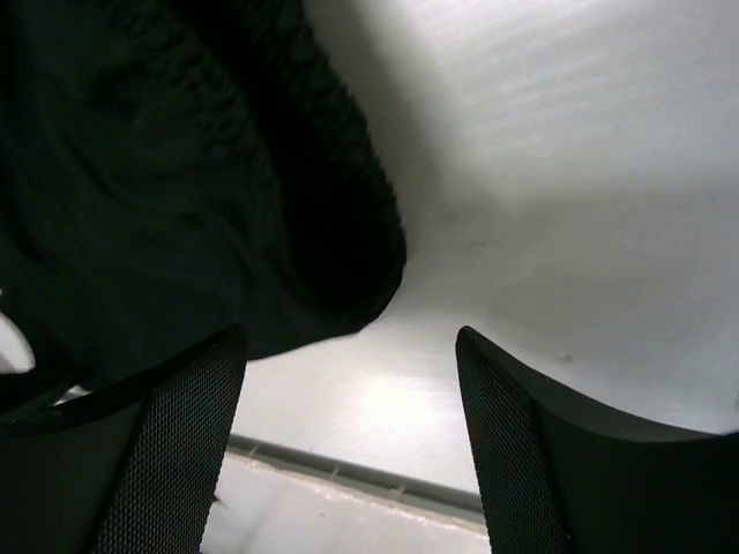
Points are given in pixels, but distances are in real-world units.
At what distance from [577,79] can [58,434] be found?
0.122 m

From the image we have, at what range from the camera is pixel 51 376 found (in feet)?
1.367

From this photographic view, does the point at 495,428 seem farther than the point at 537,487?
Yes

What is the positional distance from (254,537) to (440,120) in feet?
1.917

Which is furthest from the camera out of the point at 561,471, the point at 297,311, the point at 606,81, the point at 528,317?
the point at 297,311

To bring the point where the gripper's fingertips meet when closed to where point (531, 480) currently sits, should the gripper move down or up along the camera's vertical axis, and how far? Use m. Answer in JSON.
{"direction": "down", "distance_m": 0.020}

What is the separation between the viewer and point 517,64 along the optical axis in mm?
108

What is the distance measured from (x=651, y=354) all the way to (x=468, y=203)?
7.5 centimetres

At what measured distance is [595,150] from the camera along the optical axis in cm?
11.2

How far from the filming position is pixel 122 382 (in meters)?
0.092

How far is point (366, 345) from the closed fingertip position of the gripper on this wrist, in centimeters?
6.1

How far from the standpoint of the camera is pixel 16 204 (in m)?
0.284

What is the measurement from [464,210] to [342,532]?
336 millimetres

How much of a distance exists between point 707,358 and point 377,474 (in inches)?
8.32

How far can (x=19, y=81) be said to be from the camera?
0.199 metres

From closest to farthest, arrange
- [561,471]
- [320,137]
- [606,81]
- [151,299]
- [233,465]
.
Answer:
[561,471] → [606,81] → [320,137] → [151,299] → [233,465]

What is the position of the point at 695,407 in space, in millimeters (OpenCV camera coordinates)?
(106, 40, 145)

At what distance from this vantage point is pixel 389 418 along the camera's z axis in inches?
9.41

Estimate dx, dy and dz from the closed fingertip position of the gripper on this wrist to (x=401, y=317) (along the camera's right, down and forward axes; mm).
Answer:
(19, -3, 36)

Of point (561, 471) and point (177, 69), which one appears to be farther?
point (177, 69)

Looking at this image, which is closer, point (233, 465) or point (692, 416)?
point (692, 416)

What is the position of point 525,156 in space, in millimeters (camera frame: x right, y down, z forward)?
(42, -34, 121)

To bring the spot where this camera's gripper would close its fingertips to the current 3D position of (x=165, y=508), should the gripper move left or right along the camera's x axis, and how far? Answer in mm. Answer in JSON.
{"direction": "left", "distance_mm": 36}

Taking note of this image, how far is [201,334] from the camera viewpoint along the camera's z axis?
26.4 cm

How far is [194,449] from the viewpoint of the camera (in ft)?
0.349

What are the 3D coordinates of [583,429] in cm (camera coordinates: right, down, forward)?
(3.2, 2.2, 6.8)

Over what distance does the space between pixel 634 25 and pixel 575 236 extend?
0.053 m
